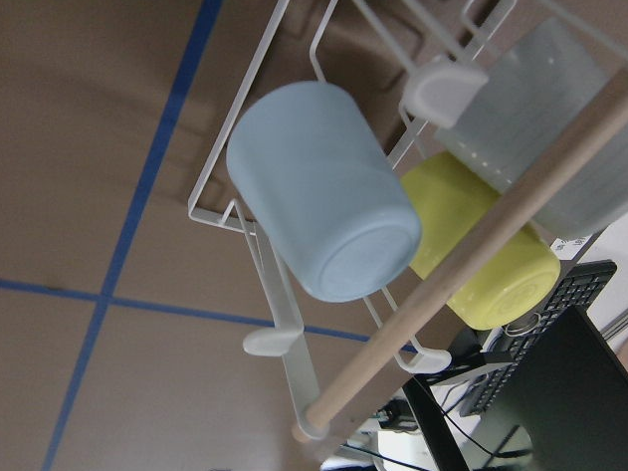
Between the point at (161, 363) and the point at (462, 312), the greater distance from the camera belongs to the point at (161, 363).
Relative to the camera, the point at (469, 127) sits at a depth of 21.3cm.
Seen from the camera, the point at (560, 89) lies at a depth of 18.9cm.
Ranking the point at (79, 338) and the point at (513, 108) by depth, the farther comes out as the point at (79, 338).
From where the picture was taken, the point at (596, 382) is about 47.9cm away.
